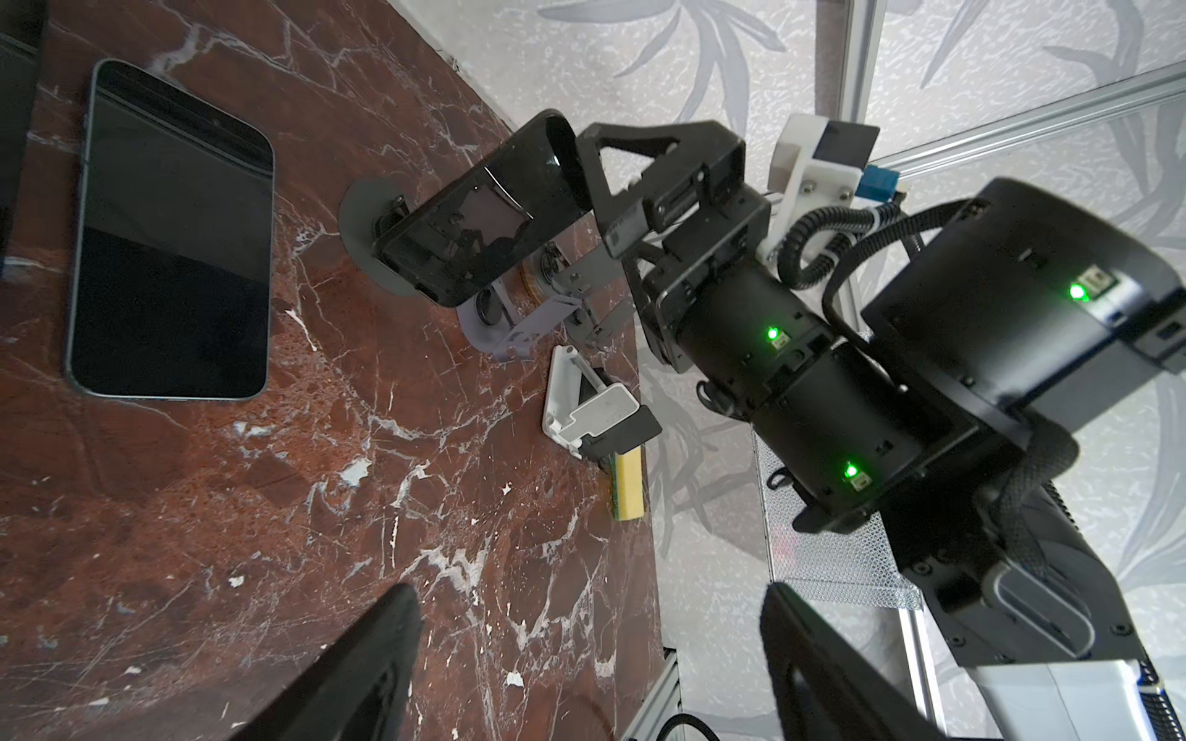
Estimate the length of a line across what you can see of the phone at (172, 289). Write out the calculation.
Physical span ~ 14.9 cm
Edges: (163, 397), (189, 94)
Apparent span = sqrt((189 - 163)**2 + (397 - 94)**2) = 304 px
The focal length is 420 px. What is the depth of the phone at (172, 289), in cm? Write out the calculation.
Depth = focal length * physical span / apparent span = 420 * 14.9 / 304 = 20.6 cm
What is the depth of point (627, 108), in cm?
54.9
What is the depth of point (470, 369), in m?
0.39
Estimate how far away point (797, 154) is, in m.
0.22
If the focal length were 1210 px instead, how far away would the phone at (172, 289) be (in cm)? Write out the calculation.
Depth = focal length * physical span / apparent span = 1210 * 14.9 / 304 = 59.3 cm
